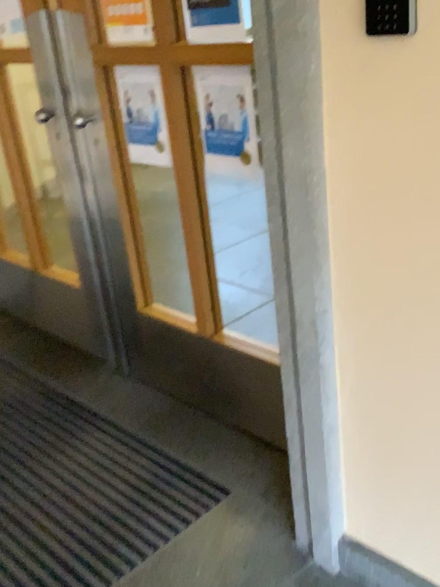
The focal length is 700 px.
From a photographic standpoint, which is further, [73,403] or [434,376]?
[73,403]

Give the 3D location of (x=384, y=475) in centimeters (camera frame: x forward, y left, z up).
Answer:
(155, -36, -40)

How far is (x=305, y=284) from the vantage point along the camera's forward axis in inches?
58.9

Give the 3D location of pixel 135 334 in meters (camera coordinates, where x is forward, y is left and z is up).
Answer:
(2.69, 0.32, -0.16)

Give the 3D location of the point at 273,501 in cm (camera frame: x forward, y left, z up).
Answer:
(201, -15, -59)

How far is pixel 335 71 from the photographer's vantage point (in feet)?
4.16

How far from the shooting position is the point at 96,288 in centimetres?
264

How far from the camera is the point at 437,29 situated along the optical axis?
1099 millimetres

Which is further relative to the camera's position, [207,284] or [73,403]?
[73,403]

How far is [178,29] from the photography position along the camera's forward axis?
1882 mm

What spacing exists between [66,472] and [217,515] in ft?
1.78

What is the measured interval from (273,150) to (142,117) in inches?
33.7

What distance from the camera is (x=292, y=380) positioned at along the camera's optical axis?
161 cm

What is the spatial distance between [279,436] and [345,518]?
0.51 metres

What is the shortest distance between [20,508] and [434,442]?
1.27 meters

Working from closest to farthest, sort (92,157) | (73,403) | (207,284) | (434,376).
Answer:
1. (434,376)
2. (207,284)
3. (92,157)
4. (73,403)

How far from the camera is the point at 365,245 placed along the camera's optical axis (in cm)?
137

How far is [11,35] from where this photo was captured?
2.86m

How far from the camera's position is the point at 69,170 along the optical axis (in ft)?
7.99

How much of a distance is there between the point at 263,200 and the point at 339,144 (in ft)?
0.73

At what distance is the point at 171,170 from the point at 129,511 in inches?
39.7

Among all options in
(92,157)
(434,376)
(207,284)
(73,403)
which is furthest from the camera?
(73,403)
